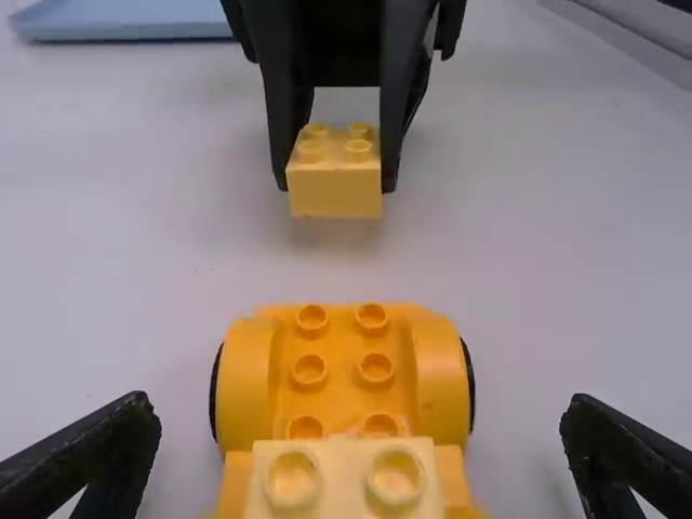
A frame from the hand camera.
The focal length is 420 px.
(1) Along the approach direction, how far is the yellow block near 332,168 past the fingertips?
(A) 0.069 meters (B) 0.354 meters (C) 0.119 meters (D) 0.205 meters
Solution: A
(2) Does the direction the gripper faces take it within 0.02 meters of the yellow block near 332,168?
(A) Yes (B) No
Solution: B
